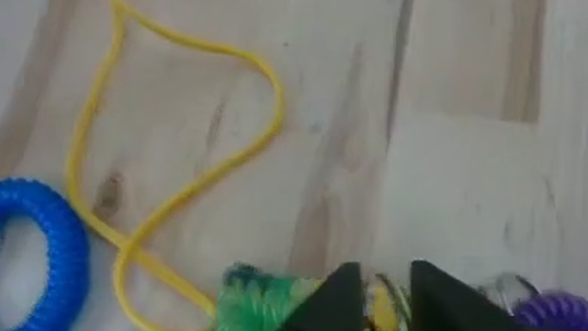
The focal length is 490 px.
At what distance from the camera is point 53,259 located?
0.147 meters

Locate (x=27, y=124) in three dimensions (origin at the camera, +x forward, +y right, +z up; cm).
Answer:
(17.4, -8.9, 1.3)

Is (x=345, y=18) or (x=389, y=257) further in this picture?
(x=345, y=18)

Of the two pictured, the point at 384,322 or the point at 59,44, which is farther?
the point at 59,44

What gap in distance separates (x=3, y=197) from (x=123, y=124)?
0.041 m

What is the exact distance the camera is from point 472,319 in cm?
7.3

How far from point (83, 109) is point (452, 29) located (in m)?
0.125

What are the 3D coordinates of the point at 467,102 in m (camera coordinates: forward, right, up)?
(0.148, 0.054, 0.020)

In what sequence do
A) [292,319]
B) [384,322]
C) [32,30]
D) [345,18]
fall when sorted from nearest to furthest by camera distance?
[292,319], [384,322], [345,18], [32,30]

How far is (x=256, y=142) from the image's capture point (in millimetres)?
155

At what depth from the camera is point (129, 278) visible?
0.486 ft

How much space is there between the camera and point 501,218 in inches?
5.28

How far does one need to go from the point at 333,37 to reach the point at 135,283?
0.327 ft

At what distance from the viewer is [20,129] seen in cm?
17.4

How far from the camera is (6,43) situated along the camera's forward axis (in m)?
0.189

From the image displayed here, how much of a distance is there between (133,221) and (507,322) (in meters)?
0.117

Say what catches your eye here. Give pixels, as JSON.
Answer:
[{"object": "yellow rubber band", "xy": [180, 144]}]

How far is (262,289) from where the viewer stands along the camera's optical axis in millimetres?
129
